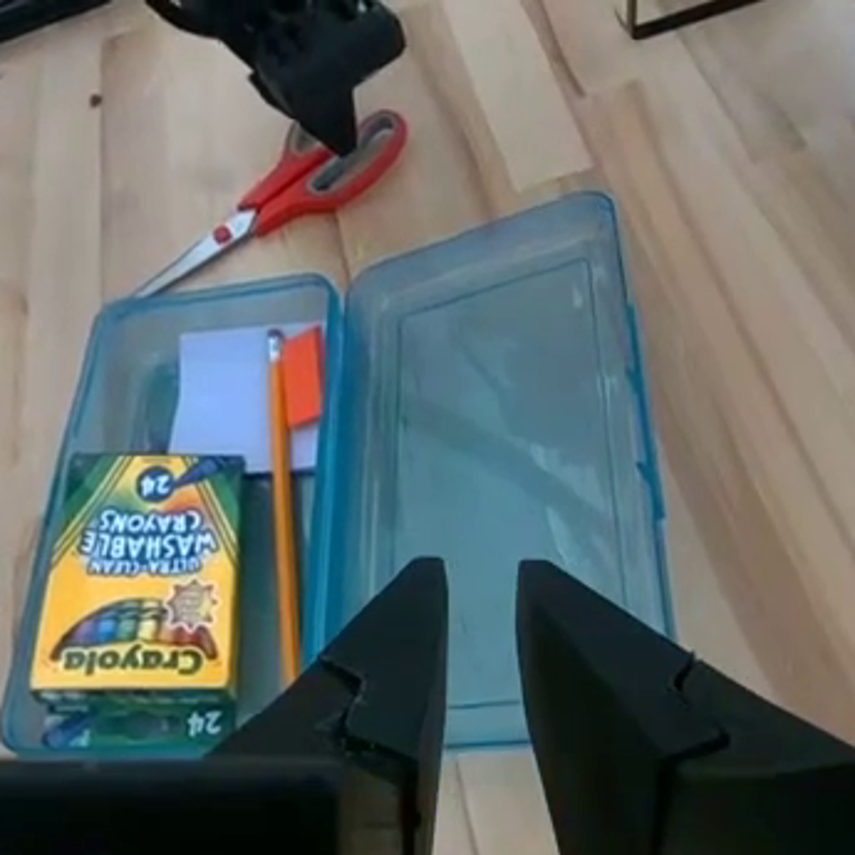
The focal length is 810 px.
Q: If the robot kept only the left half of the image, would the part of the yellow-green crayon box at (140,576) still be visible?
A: yes
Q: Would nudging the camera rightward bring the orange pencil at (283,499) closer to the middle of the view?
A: no
